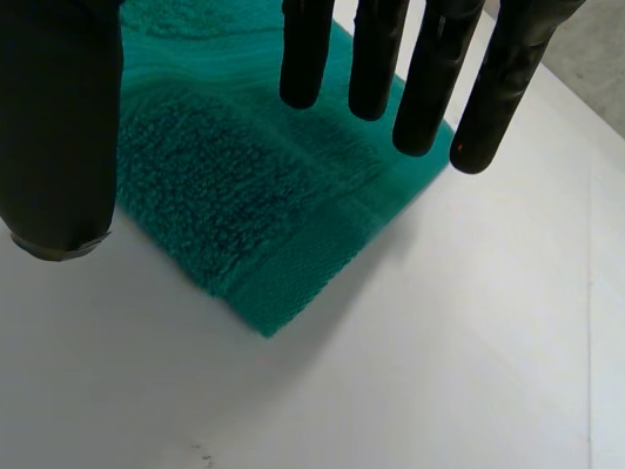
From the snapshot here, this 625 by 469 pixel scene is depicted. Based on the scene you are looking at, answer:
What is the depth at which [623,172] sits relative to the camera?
0.479 metres

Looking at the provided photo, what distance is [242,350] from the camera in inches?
4.91

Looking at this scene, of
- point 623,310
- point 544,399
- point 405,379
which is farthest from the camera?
point 623,310

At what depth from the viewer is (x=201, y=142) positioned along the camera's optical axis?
5.10 inches

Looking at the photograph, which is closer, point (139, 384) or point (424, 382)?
point (139, 384)

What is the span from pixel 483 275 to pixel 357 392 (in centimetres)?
10.1

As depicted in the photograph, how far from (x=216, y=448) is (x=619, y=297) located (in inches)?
10.57

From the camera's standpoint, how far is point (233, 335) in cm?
12.5

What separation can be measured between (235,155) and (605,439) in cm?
18.7

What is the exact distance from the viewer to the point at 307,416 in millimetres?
125

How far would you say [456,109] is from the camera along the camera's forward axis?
12.34 inches

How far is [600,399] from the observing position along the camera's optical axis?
0.676ft

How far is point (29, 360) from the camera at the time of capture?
0.315ft

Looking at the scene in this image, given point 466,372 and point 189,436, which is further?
point 466,372

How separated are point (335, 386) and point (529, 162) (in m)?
0.260

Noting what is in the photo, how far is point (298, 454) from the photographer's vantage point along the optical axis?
11.7 cm

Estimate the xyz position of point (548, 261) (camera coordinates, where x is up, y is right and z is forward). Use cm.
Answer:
(-1.5, 12.9, 25.5)

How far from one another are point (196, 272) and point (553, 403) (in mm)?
153

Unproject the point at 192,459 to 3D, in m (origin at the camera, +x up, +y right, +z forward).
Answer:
(-0.050, -0.027, 0.103)

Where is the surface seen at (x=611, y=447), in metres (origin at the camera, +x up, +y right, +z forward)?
(-0.086, 0.121, 0.191)

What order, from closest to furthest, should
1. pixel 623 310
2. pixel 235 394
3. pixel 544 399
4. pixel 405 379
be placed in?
pixel 235 394
pixel 405 379
pixel 544 399
pixel 623 310

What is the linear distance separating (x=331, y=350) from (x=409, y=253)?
6.6 cm

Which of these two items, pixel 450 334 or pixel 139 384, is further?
pixel 450 334
